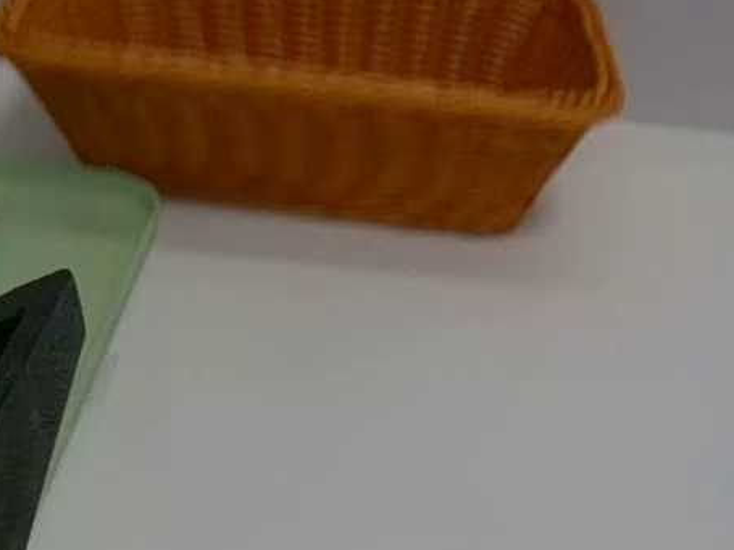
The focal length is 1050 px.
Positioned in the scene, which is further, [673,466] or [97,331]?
[97,331]

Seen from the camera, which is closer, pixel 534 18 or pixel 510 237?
pixel 510 237

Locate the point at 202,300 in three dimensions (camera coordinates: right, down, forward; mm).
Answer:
(-72, 12, 461)

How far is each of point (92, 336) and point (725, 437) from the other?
0.858 ft

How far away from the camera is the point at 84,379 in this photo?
0.407m

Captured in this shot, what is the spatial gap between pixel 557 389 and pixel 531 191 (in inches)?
4.31

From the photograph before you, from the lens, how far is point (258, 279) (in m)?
0.480

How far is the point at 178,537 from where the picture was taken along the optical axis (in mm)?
349

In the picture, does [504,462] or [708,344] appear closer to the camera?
[504,462]

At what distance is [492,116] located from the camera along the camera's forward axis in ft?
1.489

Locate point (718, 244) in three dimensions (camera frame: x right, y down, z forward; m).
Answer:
(0.184, -0.015, 0.546)

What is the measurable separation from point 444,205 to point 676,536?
205 mm

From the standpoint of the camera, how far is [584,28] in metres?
0.534

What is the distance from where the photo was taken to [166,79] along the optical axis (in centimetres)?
45.4

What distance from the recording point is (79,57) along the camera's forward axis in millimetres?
452

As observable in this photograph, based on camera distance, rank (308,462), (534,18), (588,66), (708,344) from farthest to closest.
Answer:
(534,18)
(588,66)
(708,344)
(308,462)

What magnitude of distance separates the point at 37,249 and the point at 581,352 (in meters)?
0.248

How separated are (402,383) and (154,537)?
0.410ft

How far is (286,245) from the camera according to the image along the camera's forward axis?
50.5 cm

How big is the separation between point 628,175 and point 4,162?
337 mm

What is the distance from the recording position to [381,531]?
0.360m

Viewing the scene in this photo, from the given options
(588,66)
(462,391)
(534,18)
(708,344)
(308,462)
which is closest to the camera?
(308,462)

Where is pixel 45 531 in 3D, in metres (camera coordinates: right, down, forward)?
(-0.107, 0.086, 0.347)
